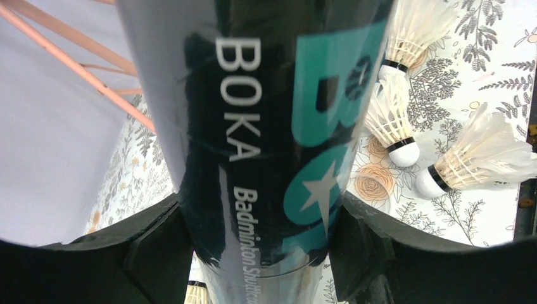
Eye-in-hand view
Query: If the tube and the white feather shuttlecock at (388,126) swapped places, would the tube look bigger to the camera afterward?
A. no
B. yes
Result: A. no
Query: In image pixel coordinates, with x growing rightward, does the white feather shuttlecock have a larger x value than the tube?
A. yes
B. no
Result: A. yes
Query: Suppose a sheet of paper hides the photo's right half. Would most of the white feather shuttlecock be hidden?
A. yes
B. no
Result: A. yes
